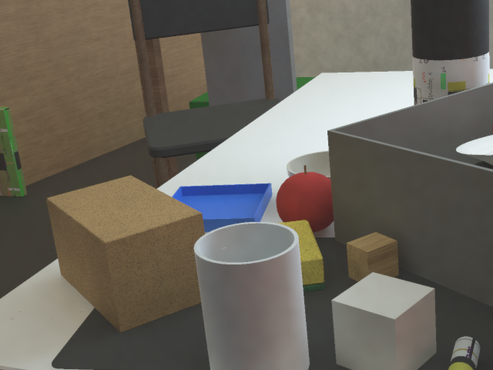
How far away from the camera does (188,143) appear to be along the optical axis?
2065 millimetres

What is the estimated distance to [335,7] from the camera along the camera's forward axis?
12.827 feet

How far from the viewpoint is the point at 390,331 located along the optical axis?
0.55 m

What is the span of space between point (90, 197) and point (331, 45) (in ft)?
11.04

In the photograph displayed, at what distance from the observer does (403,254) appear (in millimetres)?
731

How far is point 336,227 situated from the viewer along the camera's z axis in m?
0.81

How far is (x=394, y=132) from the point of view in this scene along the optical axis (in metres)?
0.82

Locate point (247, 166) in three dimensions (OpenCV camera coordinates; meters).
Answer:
(0.002, -0.026, 1.095)

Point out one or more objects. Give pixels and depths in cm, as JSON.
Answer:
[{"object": "block", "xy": [384, 324], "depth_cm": 54.8}]

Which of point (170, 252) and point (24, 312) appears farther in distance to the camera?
point (24, 312)

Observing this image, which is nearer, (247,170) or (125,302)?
(125,302)

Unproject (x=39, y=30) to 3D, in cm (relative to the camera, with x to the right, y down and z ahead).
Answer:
(-90.5, -67.6, 339.3)

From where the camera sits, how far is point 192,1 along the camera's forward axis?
7.678ft

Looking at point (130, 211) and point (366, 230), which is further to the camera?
point (366, 230)

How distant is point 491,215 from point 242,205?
0.37m

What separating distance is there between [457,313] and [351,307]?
131 mm

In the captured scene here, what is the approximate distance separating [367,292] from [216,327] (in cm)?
11.6

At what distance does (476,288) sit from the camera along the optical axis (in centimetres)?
66.2
